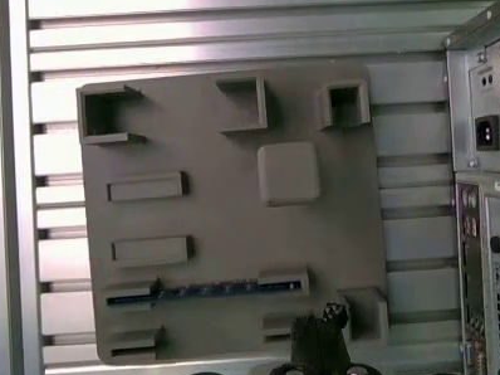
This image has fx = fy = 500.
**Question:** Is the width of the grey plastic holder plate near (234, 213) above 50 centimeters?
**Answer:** No

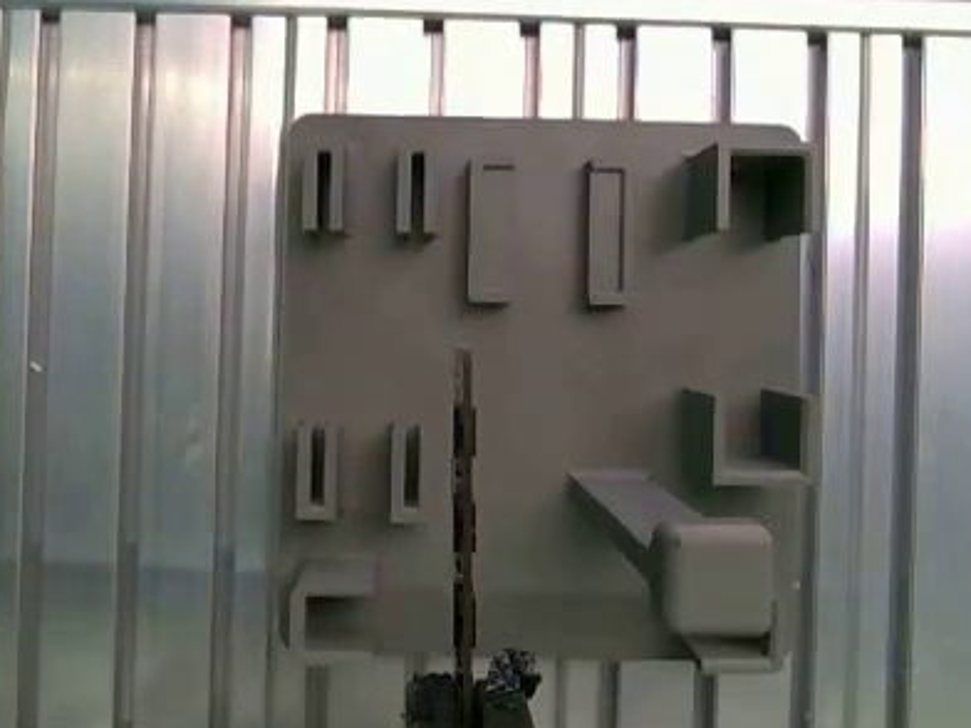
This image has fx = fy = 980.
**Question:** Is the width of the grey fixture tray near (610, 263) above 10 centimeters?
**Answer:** Yes

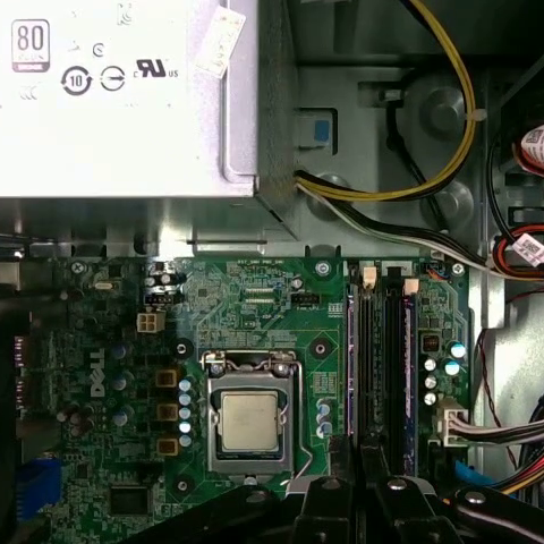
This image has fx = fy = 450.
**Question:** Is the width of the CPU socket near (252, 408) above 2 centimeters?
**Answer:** Yes

